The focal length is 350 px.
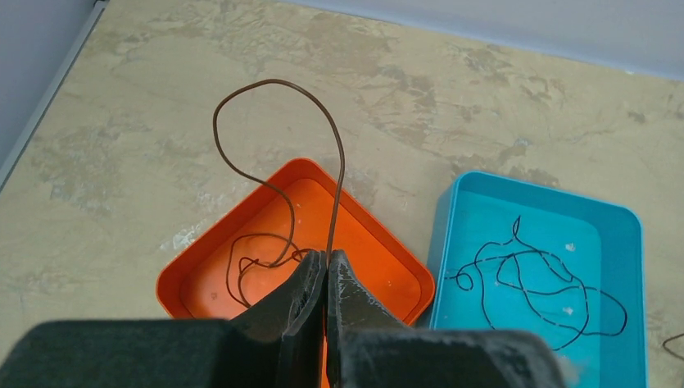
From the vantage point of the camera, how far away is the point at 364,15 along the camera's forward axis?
0.477 meters

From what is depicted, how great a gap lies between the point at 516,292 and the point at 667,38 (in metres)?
0.365

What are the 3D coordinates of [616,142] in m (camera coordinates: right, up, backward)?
(0.337, 0.063, -0.423)

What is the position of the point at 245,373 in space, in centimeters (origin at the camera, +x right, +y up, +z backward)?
(-1.1, -2.0, -3.9)

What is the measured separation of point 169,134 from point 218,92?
0.249ft

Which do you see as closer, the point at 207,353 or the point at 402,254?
the point at 207,353

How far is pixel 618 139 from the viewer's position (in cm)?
42.4

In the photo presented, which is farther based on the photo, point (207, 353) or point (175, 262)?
point (175, 262)

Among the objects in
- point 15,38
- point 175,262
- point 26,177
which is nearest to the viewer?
point 175,262

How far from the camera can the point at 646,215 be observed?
1.289 feet

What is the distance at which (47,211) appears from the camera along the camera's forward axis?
0.376 m

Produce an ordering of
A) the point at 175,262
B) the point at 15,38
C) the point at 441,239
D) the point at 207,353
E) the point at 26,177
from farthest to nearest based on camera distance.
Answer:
the point at 15,38 > the point at 26,177 > the point at 441,239 > the point at 175,262 > the point at 207,353

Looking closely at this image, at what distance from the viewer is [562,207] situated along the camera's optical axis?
367mm

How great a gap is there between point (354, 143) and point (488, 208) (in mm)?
168

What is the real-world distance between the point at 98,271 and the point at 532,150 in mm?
496

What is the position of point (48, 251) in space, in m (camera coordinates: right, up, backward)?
(-0.302, -0.059, -0.362)

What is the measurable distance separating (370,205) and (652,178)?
339mm

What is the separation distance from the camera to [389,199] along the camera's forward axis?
0.391 meters

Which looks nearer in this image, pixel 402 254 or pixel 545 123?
pixel 402 254

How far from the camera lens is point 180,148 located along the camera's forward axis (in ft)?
1.326

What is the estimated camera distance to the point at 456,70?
451 millimetres

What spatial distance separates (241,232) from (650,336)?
1.424 ft

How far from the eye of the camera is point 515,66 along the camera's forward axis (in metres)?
0.456
